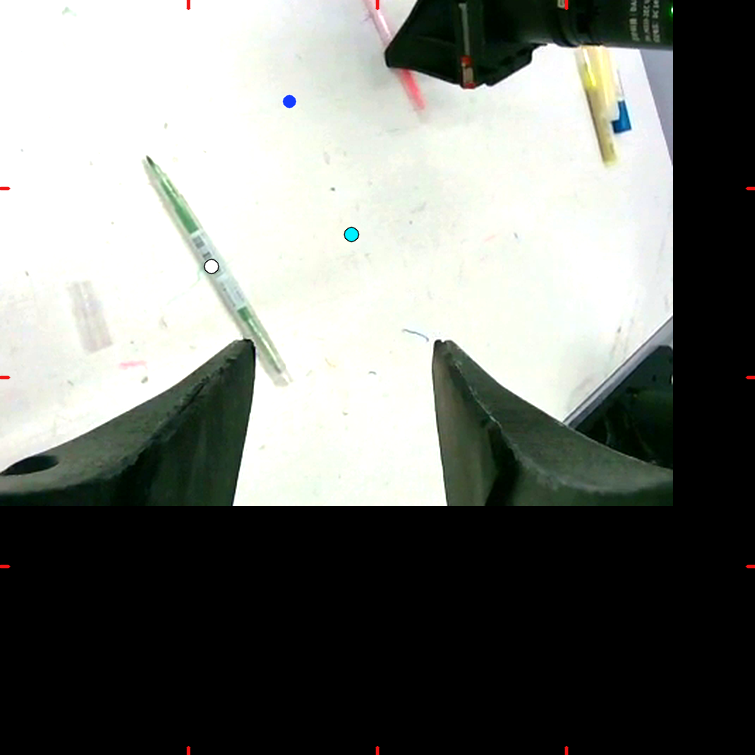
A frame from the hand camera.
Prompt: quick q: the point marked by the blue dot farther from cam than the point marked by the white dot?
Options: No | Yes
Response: Yes

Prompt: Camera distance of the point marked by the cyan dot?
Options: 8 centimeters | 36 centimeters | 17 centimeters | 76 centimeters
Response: 36 centimeters

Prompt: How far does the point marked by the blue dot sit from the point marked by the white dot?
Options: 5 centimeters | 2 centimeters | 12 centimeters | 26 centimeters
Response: 12 centimeters

